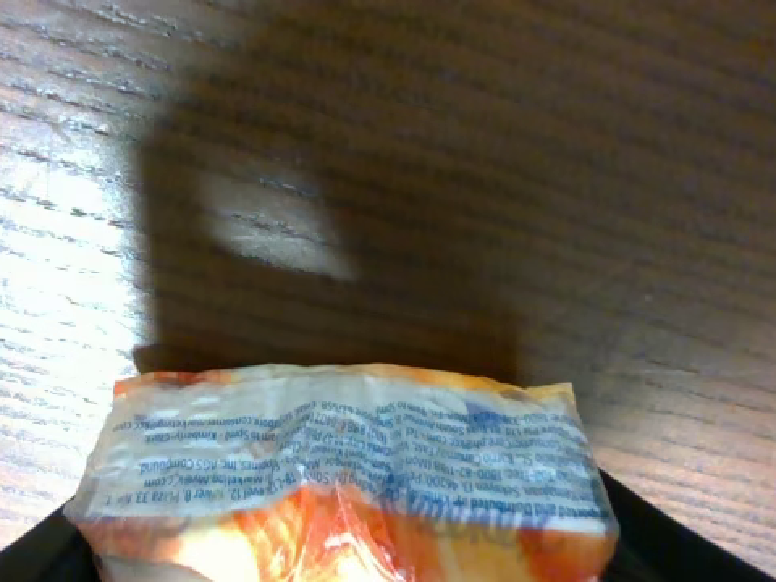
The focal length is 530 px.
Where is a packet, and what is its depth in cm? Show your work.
Location: (375, 471)
Opposite edges: (86, 472), (597, 472)
Span in pixels = 597 − 86 = 511 px
Actual span ≈ 6.9 cm
Depth = focal length × actual span ÷ span in pixels = 530 × 6.9 ÷ 511 = 7.2 cm
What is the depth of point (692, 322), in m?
0.083
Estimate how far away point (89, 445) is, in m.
0.096
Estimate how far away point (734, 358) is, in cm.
8.7
